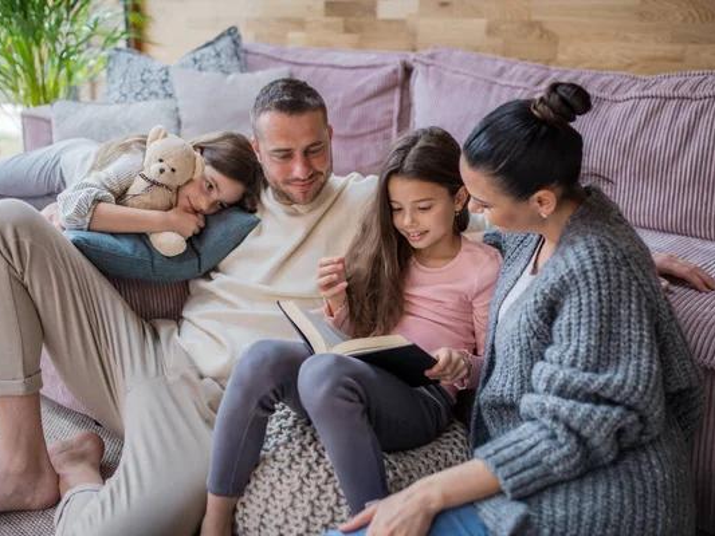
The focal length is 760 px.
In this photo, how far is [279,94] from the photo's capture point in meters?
1.73

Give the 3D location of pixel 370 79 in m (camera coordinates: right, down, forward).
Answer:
(0.04, -0.60, 2.39)

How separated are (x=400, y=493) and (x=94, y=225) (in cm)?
100

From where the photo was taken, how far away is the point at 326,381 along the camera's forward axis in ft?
4.13

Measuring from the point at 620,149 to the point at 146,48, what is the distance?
2721mm

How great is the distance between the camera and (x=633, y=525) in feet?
3.60

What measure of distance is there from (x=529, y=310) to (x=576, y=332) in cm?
10

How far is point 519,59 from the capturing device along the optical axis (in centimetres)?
241

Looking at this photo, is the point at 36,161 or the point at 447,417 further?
the point at 36,161

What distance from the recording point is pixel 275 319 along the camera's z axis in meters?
1.71

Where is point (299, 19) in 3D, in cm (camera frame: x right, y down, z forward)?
(-23, -100, 303)

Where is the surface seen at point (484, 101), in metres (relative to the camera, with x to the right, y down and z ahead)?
(0.35, -0.46, 2.09)

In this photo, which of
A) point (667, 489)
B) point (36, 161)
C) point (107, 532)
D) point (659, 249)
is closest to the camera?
point (667, 489)

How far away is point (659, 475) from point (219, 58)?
212 centimetres

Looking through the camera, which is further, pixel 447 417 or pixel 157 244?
pixel 157 244

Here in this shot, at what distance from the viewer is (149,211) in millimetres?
1766

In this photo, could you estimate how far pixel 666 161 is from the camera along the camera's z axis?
1.82 meters

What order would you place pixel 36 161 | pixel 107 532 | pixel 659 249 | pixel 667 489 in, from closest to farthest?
1. pixel 667 489
2. pixel 107 532
3. pixel 659 249
4. pixel 36 161

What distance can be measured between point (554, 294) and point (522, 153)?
22 cm

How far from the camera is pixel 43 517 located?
1.65 metres

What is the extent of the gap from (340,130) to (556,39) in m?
0.72

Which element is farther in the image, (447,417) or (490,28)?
(490,28)

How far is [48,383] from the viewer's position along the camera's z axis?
6.74 ft
